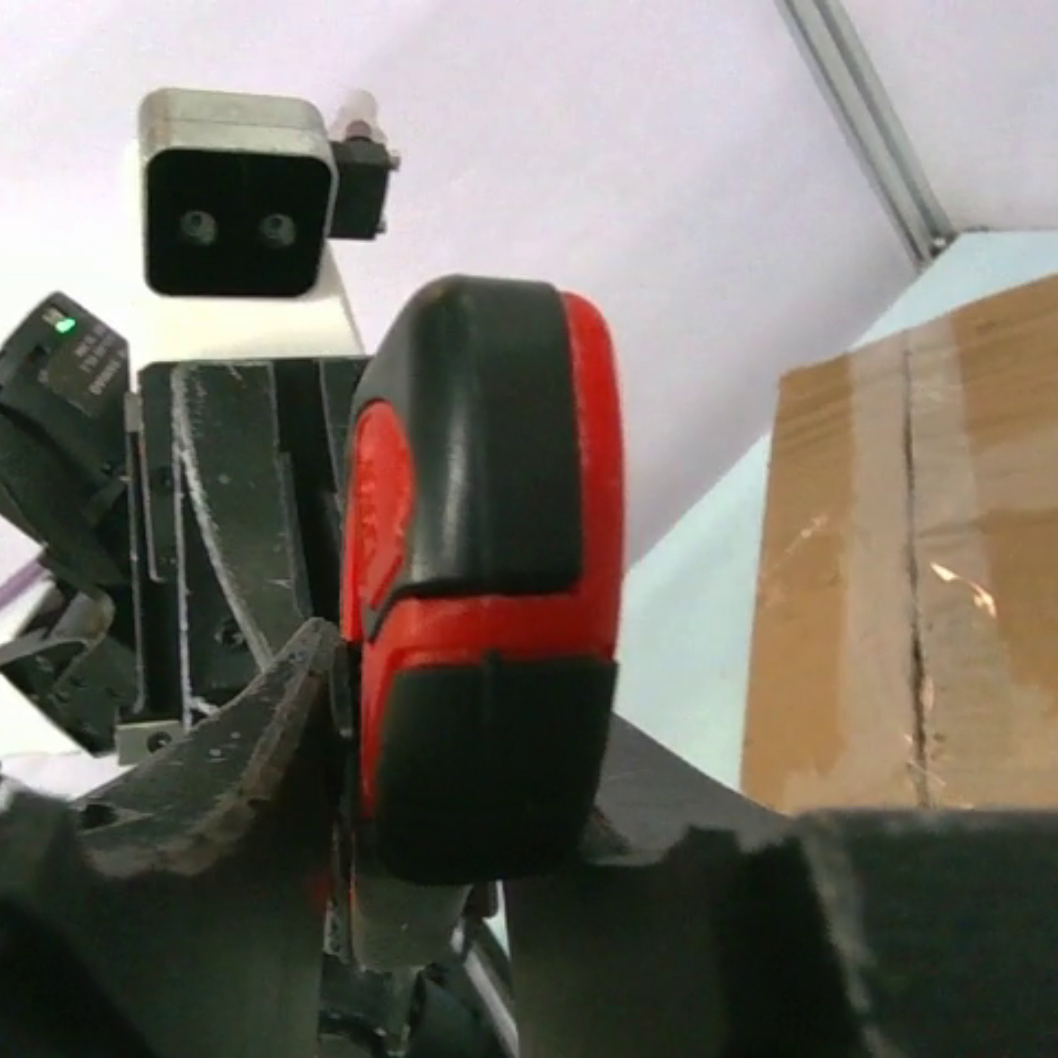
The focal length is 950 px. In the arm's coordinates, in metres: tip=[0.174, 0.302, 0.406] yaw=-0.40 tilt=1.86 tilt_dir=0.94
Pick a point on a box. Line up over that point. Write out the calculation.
Box: at (1003, 666)
Where the gripper would land: below the picture
Error right in the picture ≈ 0.084 m
Error up in the picture ≈ 0.115 m
Picture right, in the arm's axes = (cos(yaw), sin(yaw)) = (cos(-0.40), sin(-0.40)) = (0.921, -0.389)
Picture up, in the arm's axes = (-sin(yaw), cos(yaw)) = (0.389, 0.921)
Move = error right × picture right + error up × picture up = 0.084 × (0.921, -0.389) + 0.115 × (0.389, 0.921) = (0.122, 0.073) m
New position = tip + move = (0.174, 0.302) + (0.122, 0.073) = (0.296, 0.375) m
Length of the move = √(0.122² + 0.073²) = 0.142 m
Lined up already (within 0.02 m)? 0.142 ≥ 0.02, so no
